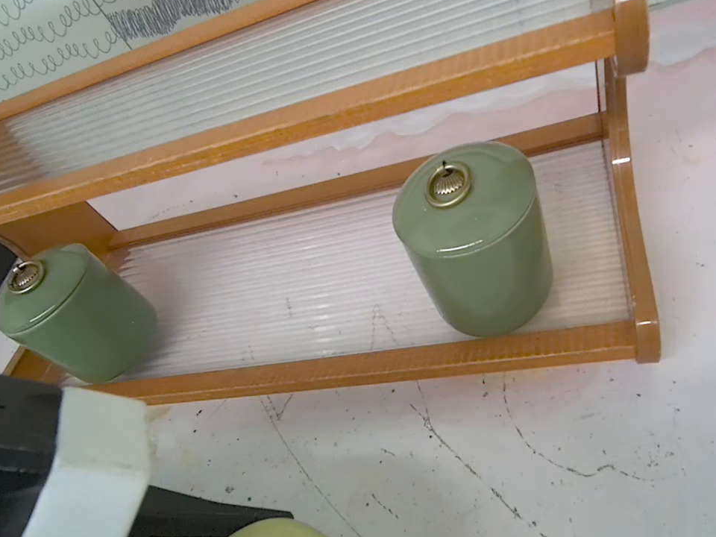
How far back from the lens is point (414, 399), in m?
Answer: 0.31 meters.
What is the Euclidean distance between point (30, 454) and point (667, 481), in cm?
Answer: 24 centimeters.
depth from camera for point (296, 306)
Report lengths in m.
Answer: 0.40 meters.
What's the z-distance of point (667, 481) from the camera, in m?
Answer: 0.21 meters.
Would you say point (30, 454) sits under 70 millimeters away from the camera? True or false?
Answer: False.
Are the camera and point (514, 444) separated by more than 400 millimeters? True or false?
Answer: False.
